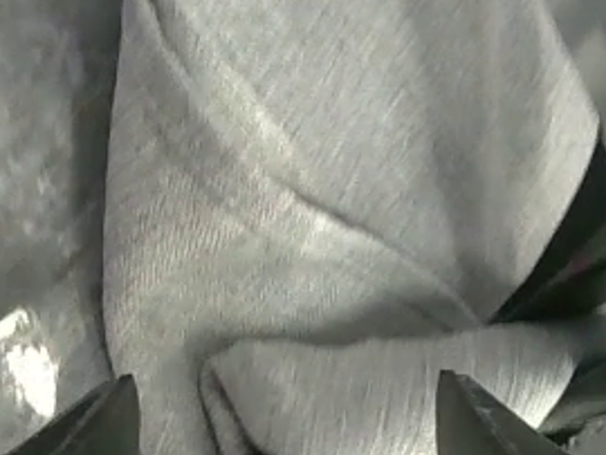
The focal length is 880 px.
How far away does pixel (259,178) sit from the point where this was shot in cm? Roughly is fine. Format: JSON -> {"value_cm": 20}
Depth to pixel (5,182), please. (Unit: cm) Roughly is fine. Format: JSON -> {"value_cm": 16}
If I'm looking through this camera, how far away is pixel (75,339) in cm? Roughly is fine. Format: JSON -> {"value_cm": 18}
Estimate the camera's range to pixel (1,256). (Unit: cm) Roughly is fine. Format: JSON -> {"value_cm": 16}
